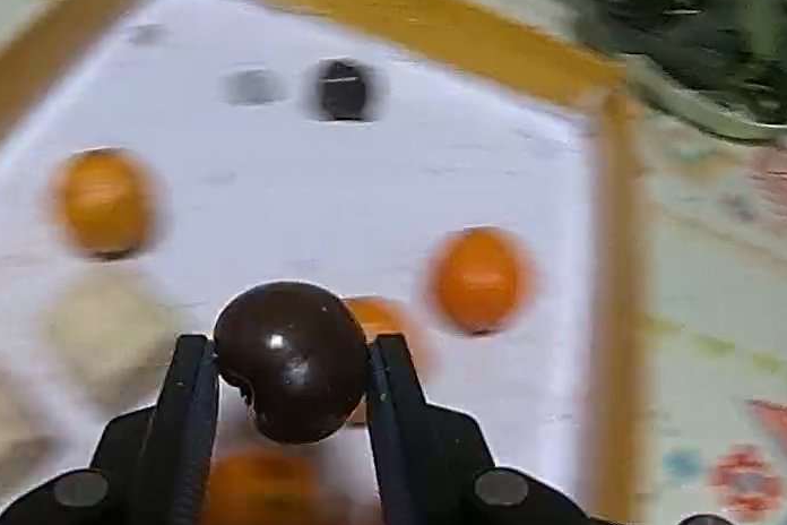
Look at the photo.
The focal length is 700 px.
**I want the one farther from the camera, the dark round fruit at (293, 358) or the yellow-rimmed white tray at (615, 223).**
yellow-rimmed white tray

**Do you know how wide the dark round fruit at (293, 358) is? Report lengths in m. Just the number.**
0.025

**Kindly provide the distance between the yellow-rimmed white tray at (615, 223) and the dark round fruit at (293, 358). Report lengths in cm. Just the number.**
18.2

